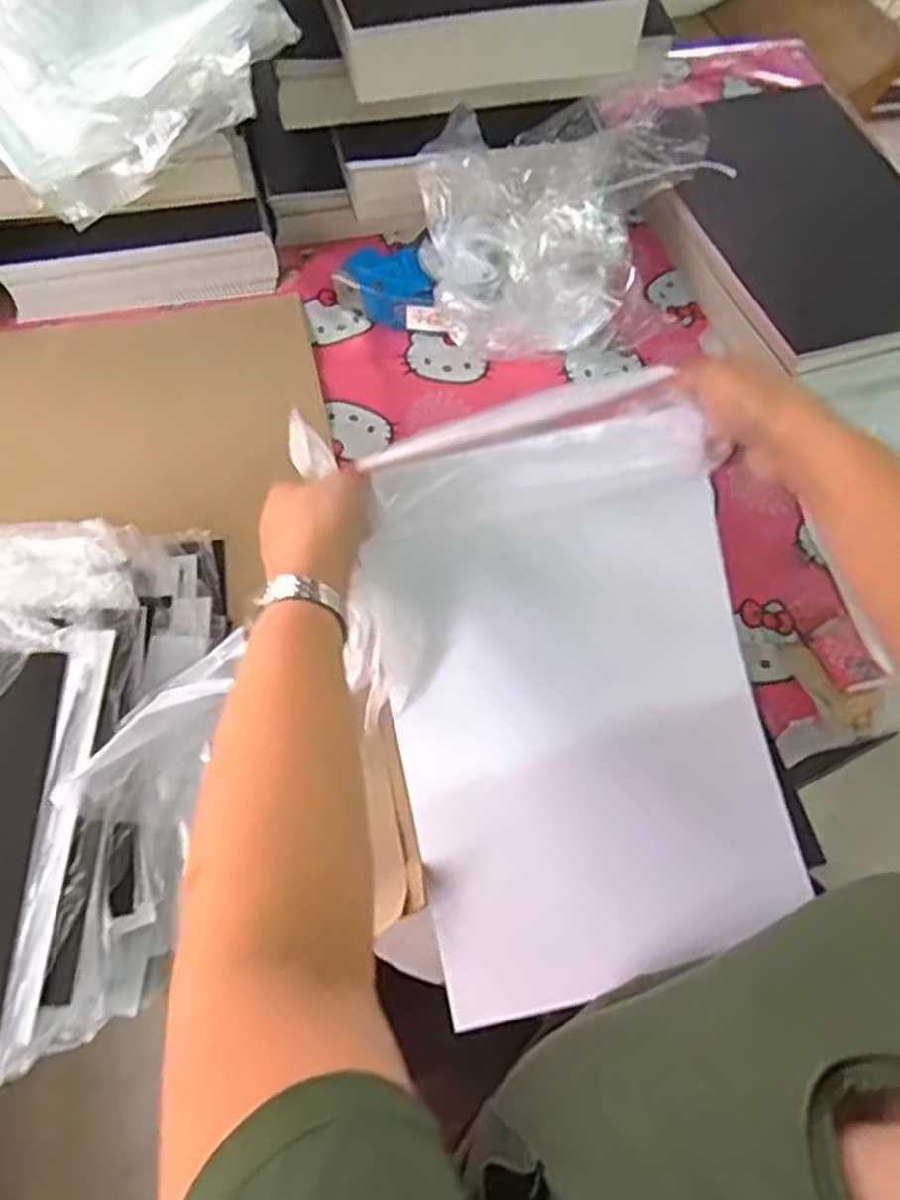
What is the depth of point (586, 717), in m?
0.513
